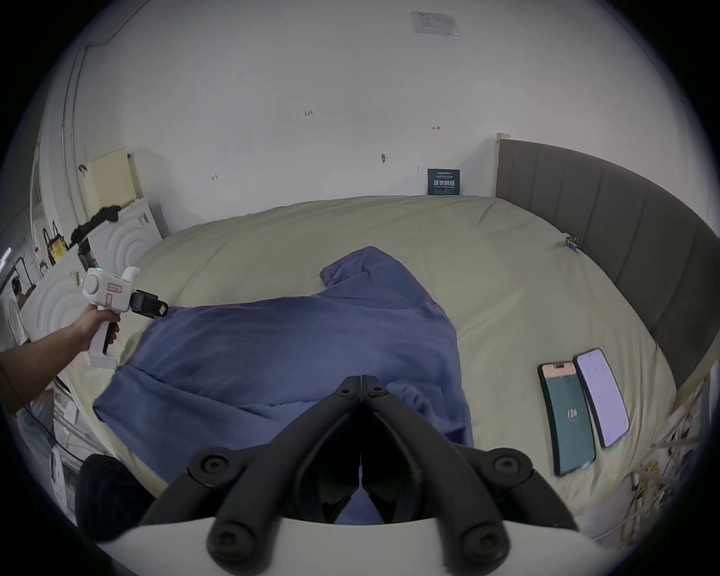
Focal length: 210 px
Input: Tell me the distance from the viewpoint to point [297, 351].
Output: 25.2 cm.
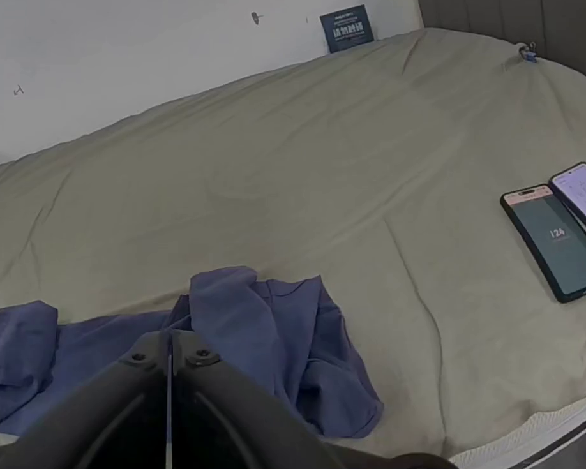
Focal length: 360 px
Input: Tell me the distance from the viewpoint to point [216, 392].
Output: 7.8 cm.
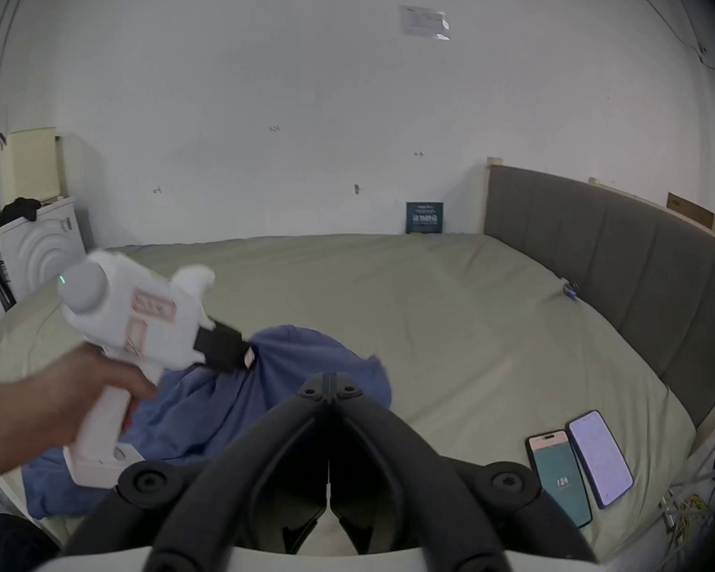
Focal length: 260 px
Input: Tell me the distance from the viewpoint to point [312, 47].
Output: 75.3 cm.
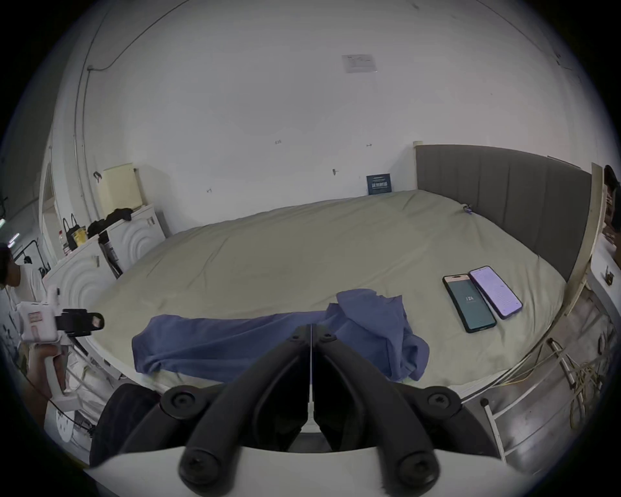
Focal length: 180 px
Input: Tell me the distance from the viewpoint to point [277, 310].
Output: 39.5 cm.
